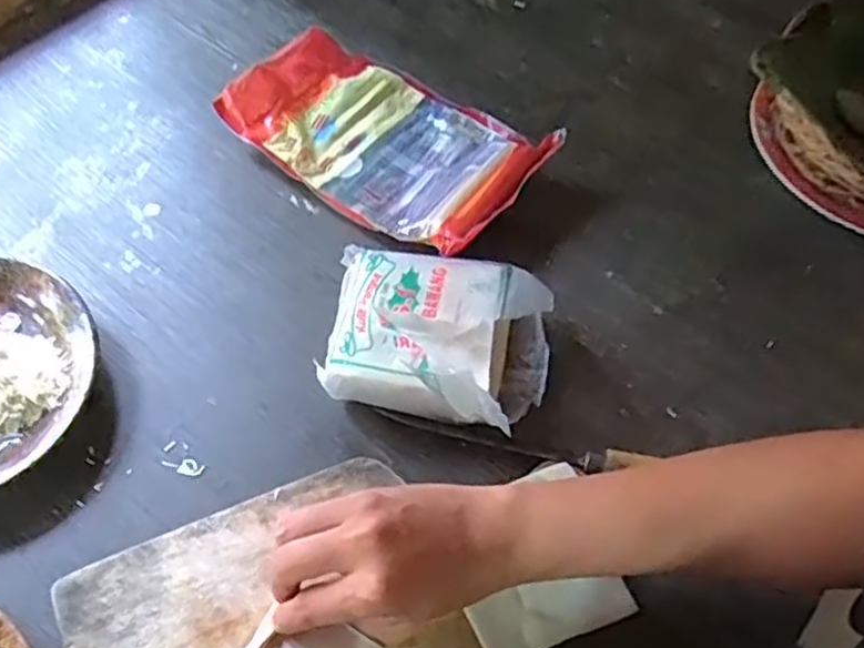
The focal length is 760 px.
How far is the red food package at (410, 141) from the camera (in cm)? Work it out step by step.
Opposite edges: (227, 83), (515, 201)
True size ≈ 24.9 cm
Size in the image = √((515 − 227)² + (201 − 83)²) = 311 px
Depth = focal length × true size ÷ size in the image = 760 × 24.9 ÷ 311 = 60.8 cm
